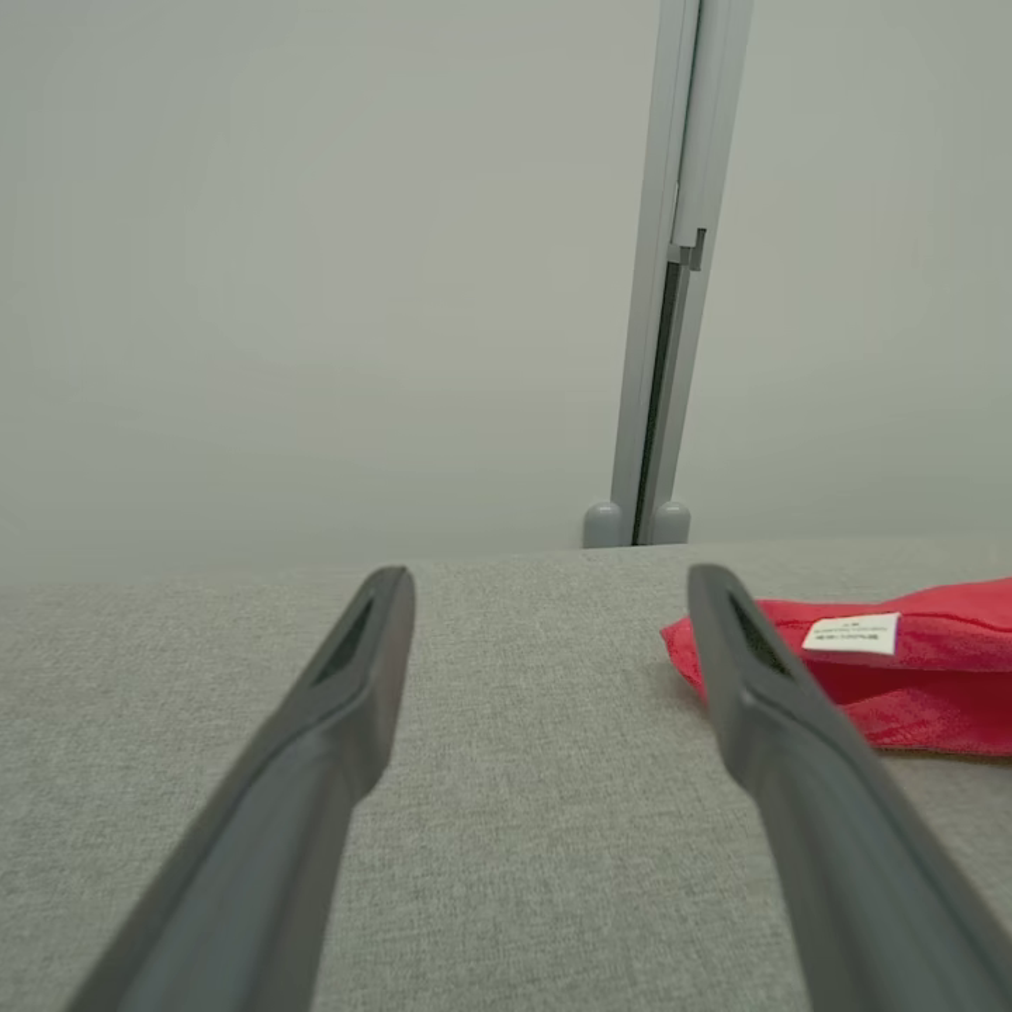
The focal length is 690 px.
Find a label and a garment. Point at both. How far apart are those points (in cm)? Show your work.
Label: pixel (851, 634), depth ≈ 23.4 cm
Garment: pixel (1002, 661), depth ≈ 21.4 cm
Gap across the image ≈ 4.0 cm
Depth gap = 23.4 − 21.4 = 2.0 cm
Distance = √(gap across the image² + depth gap²) = √(4.0² + 2.0²) = 4.5 cm
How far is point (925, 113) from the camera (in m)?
0.59
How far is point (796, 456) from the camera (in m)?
0.73
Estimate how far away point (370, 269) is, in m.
0.57
